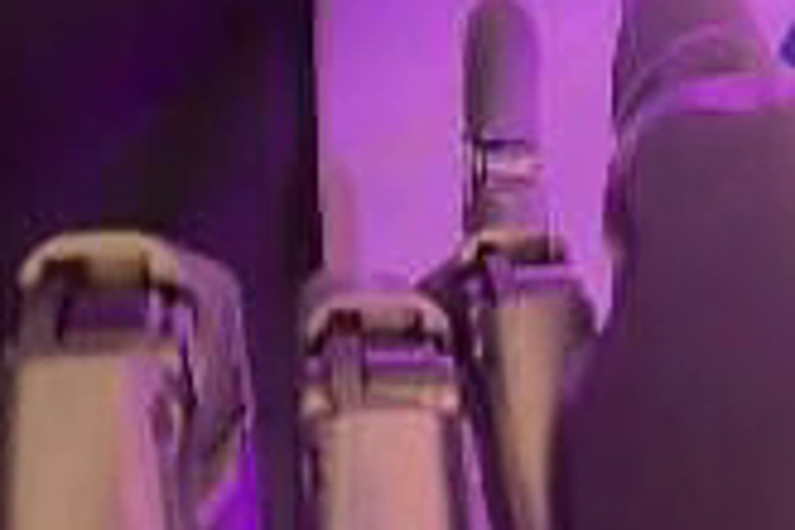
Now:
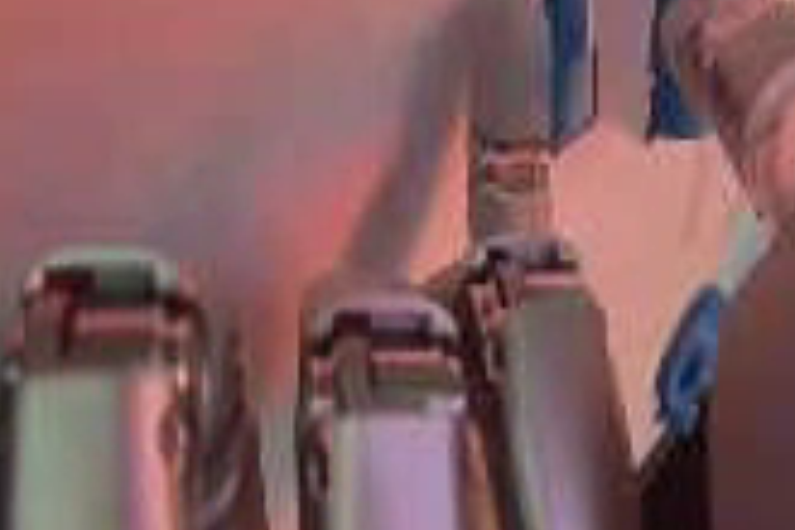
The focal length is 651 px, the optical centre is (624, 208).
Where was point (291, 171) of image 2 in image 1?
out of view
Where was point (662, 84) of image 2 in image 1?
out of view
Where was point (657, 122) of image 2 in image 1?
out of view
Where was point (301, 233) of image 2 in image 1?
out of view
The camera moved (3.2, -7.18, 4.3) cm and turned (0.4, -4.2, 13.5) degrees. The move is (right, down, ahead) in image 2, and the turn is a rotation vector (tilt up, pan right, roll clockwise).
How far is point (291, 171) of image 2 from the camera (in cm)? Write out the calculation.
Same point in image 1: out of view, so can't triangulate
Depth by eye ≈ 10.7 cm
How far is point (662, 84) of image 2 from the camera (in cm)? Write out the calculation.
Same point in image 1: out of view, so can't triangulate
Depth by eye ≈ 17.3 cm
